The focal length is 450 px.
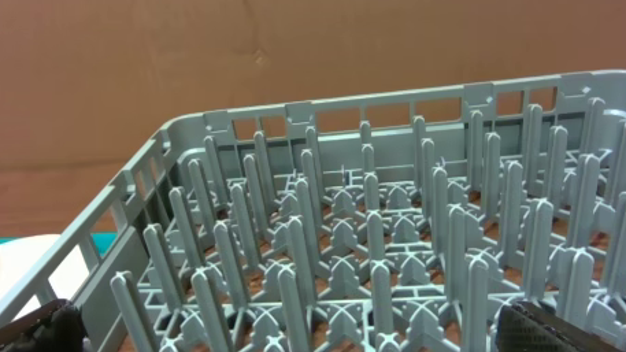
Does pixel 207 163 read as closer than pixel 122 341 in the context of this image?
No

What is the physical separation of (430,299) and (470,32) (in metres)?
0.363

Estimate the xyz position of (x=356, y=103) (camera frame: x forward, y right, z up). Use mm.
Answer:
(479, 46, 78)

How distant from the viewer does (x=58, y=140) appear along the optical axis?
26.31 inches

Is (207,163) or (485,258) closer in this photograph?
(485,258)

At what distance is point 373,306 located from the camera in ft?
1.045

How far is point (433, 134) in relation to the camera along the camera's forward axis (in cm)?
48.5

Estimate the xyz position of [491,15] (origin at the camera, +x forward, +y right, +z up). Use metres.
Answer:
(0.541, 0.214, 0.194)

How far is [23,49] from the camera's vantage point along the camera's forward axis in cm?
60.3

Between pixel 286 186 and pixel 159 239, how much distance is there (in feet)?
0.674

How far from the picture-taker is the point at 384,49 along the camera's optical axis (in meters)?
0.567

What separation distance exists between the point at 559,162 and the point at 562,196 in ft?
0.110

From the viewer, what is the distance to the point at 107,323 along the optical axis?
0.325 m

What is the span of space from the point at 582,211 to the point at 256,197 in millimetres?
274

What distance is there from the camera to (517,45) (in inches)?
21.83

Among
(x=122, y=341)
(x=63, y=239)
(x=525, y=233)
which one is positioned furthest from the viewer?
(x=525, y=233)

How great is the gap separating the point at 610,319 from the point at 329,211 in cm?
25.4

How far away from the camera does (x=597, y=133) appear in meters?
0.468

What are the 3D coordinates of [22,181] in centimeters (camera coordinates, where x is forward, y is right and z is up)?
(65.8, -44.8, -0.9)

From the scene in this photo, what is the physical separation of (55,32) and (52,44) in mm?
19

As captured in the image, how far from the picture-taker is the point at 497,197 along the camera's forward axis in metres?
0.413

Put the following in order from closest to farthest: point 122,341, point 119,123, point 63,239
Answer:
point 63,239 < point 122,341 < point 119,123

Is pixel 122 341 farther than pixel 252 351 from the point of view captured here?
Yes
